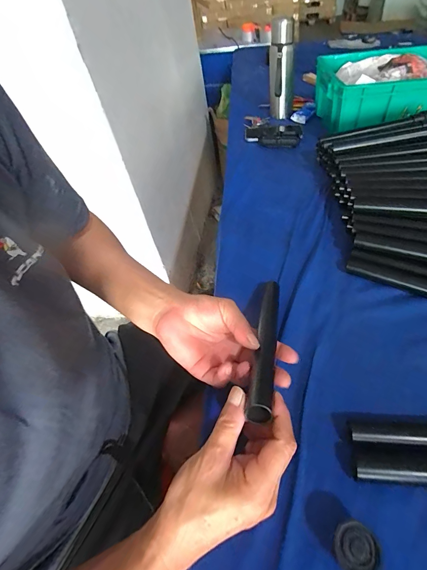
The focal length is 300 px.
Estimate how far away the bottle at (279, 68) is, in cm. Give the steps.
Edge pixels: (281, 17), (279, 120)
True size: about 30.2 cm
Size in pixels = sqrt((281 - 279)^2 + (120 - 17)^2) = 103 px
Distance = focal length * true size / size in pixels = 300 * 30.2 / 103 = 88.0 cm
